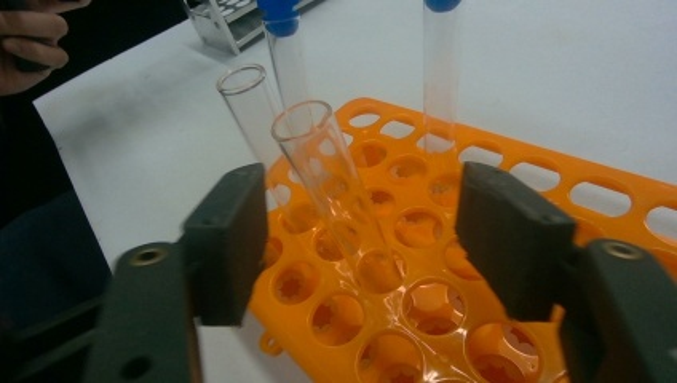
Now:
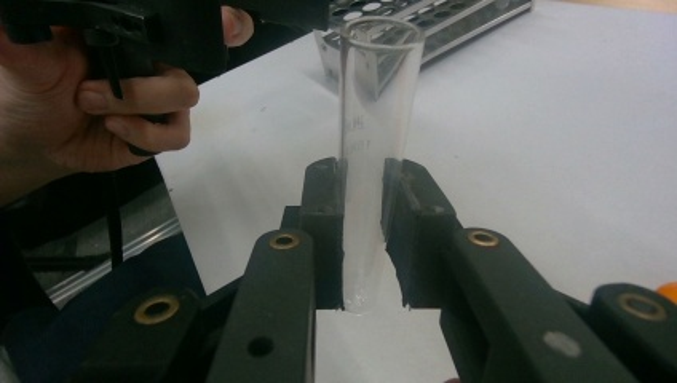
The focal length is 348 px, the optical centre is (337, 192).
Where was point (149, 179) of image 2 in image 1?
hidden
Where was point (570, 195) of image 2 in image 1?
[357, 91]
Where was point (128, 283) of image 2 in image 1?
[21, 227]
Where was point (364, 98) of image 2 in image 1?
moved
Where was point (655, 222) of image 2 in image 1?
[403, 97]
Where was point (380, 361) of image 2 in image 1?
hidden
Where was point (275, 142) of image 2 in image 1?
[152, 98]
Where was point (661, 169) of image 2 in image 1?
[418, 66]
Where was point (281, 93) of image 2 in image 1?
[164, 62]
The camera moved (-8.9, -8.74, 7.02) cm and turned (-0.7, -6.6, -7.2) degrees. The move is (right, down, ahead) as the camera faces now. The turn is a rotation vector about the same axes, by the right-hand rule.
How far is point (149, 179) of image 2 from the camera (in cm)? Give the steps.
In image 1: hidden, so can't triangulate
Depth by eye ≈ 133.3 cm
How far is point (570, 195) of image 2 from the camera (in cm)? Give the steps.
In image 1: (357, 91)
Lens distortion: small
Without the rotation = (357, 91) rotated by (0.7, 6.6, 7.2) degrees = (411, 91)
Parallax in x = 411 - 570 = -159 px
Pixels from centre = 411 - 337 = 74 px
Depth = (focal length * move right - pixels from centre * move ahead) / parallax = (348 * (-8.9) - 74 * 7.02) / (-159) = (-3097.2 - 519.48) / (-159) = -3616.68 / (-159) = 22.7 cm
